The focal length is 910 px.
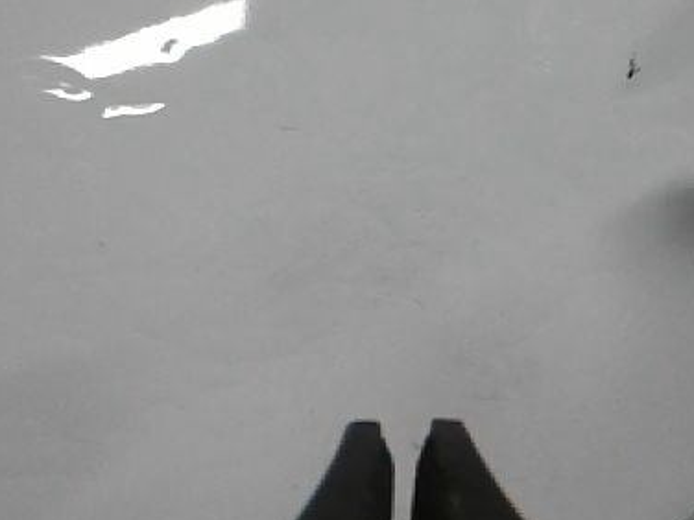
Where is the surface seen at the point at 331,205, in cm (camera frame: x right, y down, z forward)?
(-0.4, -1.2, 20.8)

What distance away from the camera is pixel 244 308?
203mm

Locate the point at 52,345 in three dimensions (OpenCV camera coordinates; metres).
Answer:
(-0.059, 0.017, 0.188)

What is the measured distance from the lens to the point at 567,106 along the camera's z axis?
23.3cm

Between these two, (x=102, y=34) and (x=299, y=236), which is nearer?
(x=102, y=34)

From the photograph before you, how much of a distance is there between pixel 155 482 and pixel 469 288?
0.280ft

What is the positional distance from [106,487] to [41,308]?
40 mm

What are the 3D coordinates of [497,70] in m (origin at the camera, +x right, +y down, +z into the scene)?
(0.037, -0.047, 0.223)

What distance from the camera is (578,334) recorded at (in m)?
0.242

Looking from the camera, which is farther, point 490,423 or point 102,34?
point 490,423

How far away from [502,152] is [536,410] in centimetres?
6.9

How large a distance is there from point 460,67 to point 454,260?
47 millimetres

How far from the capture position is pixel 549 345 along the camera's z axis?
23.8 cm

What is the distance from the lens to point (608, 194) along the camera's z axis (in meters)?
0.242

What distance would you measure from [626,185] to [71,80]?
145 mm

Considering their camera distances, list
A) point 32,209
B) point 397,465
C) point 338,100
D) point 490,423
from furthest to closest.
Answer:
point 490,423, point 338,100, point 32,209, point 397,465

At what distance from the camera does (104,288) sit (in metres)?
0.191

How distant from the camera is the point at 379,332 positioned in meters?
0.217

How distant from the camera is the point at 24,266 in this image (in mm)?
184

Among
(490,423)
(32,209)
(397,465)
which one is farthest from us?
(490,423)

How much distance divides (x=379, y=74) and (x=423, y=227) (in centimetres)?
3.8

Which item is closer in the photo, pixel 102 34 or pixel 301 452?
pixel 102 34

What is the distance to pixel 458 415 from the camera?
0.229 metres
